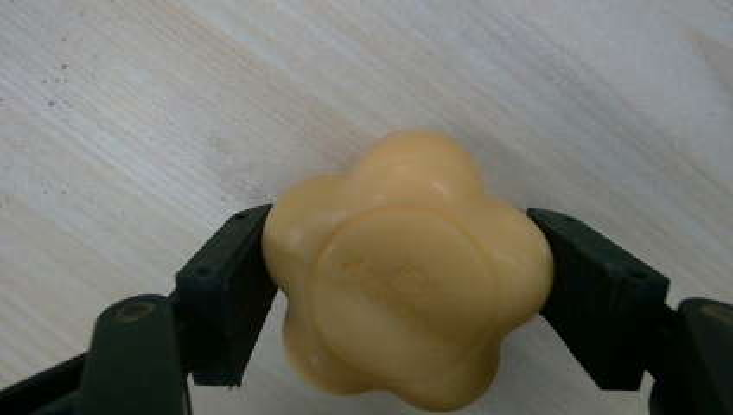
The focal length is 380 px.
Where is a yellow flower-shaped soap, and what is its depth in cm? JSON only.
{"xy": [408, 260], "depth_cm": 6.6}
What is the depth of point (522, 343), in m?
0.115
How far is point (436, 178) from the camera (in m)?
0.069
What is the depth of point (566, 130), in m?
0.104
